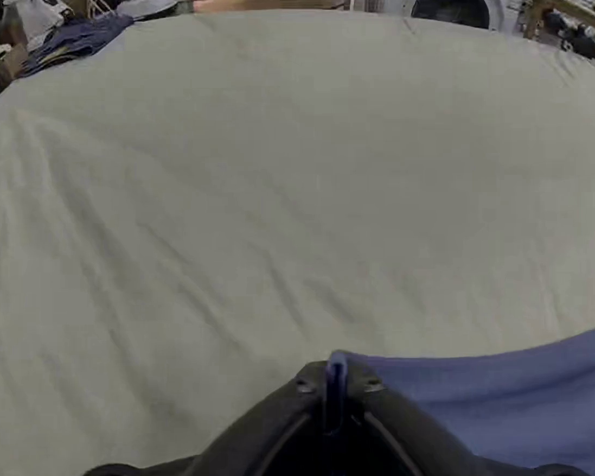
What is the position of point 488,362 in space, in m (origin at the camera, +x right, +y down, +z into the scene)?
(0.099, 0.067, 0.134)

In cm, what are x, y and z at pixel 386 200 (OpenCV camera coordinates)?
(7.1, -3.0, 23.9)

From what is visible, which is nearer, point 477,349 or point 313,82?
point 477,349

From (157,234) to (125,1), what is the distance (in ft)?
12.683

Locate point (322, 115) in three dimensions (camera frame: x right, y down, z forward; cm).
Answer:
(2.5, -12.9, 31.0)

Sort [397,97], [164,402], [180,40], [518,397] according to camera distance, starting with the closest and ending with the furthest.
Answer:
[518,397]
[164,402]
[397,97]
[180,40]

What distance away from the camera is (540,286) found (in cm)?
18.6

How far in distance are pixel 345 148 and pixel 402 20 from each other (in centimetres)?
55.6

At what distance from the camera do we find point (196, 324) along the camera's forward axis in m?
0.183

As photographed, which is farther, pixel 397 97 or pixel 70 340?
pixel 397 97

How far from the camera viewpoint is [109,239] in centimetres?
22.1

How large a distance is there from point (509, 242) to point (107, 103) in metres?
0.495

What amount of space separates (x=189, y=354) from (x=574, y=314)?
0.277 metres

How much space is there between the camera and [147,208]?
0.238 metres

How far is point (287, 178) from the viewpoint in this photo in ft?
0.835

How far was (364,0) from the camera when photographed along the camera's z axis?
41.51 inches

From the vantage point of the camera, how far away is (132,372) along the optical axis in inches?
6.47

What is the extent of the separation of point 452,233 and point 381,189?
6.8 centimetres

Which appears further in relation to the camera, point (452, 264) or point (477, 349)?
point (452, 264)

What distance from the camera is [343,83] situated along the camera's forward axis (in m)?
0.358

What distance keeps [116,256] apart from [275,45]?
0.418 m

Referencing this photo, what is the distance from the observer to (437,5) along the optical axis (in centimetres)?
90.3

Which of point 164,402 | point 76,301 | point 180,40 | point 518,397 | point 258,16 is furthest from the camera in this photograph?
point 258,16
